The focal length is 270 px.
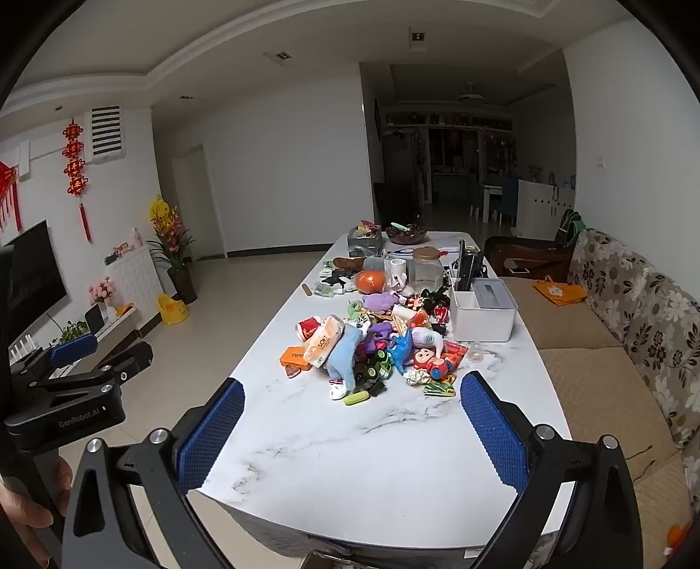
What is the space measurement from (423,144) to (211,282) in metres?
5.431

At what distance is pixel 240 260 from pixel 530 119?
6097 millimetres

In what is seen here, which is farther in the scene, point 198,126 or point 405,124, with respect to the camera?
point 405,124

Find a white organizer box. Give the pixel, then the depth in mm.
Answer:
[484, 313], 599 mm

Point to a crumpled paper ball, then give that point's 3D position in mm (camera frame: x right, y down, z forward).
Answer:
(416, 375), at (132, 149, 534)

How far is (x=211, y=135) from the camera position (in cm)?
296.5

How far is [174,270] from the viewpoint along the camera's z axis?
2.469 m

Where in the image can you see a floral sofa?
[635,315]

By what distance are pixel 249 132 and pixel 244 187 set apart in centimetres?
82.5

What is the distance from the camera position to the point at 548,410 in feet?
1.362

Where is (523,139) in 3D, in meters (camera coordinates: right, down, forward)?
(3.738, -3.590, 4.151)

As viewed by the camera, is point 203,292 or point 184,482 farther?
point 203,292

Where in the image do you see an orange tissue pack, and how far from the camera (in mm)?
(323, 342), 559 mm

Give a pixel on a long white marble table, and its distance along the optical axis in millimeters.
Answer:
[350,451], 426 millimeters

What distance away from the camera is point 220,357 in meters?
1.826

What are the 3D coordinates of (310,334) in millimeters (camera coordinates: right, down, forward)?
(-107, 77, 675)

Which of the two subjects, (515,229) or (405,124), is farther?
(405,124)

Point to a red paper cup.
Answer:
(308, 326)

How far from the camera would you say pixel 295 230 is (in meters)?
3.600

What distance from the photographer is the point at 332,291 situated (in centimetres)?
95.6

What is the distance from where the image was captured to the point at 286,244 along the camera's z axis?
12.206ft

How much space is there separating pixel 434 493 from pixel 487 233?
4413 mm

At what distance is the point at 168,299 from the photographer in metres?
2.368
